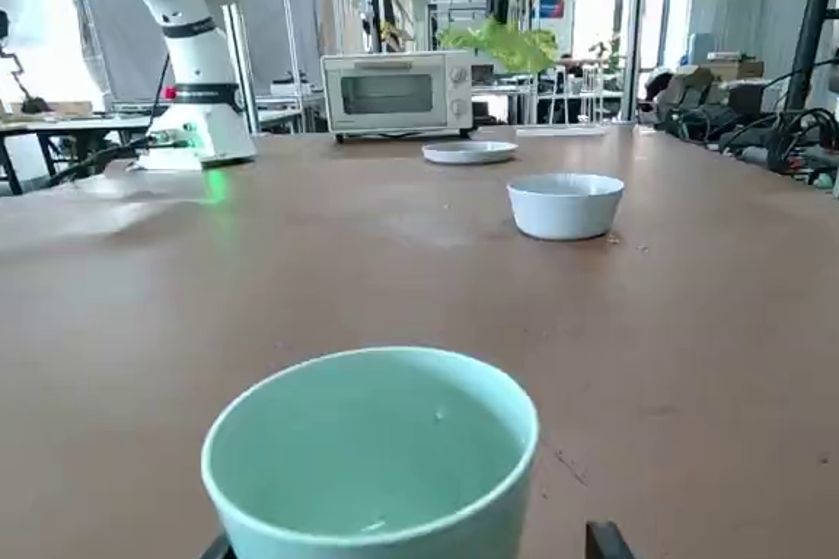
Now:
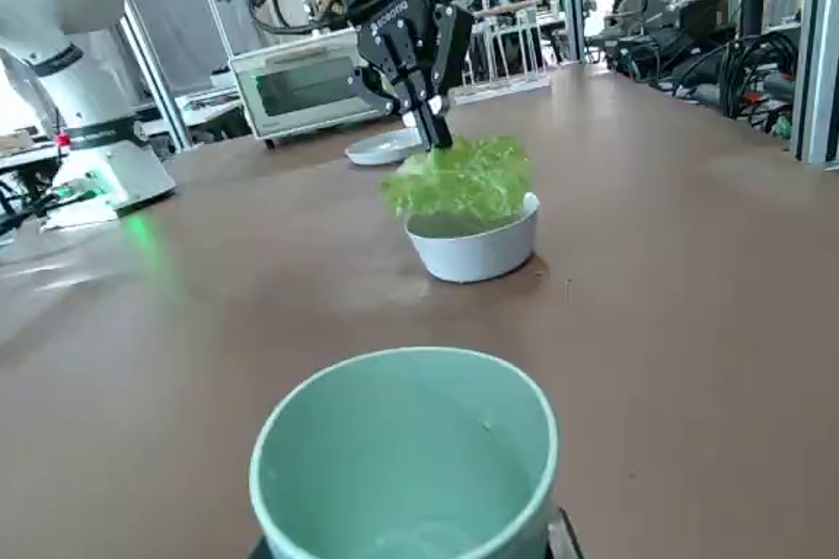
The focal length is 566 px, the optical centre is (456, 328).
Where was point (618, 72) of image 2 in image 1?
[668, 133]
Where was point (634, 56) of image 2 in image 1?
[685, 120]
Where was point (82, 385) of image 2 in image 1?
[207, 263]
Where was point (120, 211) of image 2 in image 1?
[204, 164]
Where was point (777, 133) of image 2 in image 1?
[818, 186]
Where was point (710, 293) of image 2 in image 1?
[767, 268]
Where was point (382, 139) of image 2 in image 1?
[453, 145]
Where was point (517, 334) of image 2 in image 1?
[603, 273]
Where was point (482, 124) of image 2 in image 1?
[544, 151]
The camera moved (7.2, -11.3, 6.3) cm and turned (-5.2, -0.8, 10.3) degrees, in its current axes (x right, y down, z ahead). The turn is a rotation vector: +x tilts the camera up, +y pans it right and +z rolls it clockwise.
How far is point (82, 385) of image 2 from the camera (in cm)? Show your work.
Same point in image 1: (207, 263)
Lens distortion: small
Without the rotation = (207, 263) rotated by (5.2, 0.8, -10.3) degrees = (201, 257)
Parallax in y = 257 − 385 = -128 px
Pixels from centre = 257 − 328 = -71 px
Depth = (focal length × move down − pixels from centre × move ahead) / parallax = (566 × (-11.3) − (-71) × 6.3) / (-128) = (-6395.8 − (-447.3)) / (-128) = -5948.5 / (-128) = 46.5 cm
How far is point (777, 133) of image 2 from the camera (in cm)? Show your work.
Same point in image 1: (818, 186)
Lens distortion: small
Without the rotation = (818, 186) rotated by (5.2, 0.8, -10.3) degrees = (804, 62)
Parallax in y = 62 − 133 = -71 px
Pixels from centre = 62 − 328 = -266 px
Depth = (focal length × move down − pixels from centre × move ahead) / parallax = (566 × (-11.3) − (-266) × 6.3) / (-71) = (-6395.8 − (-1675.8)) / (-71) = -4720 / (-71) = 66.5 cm
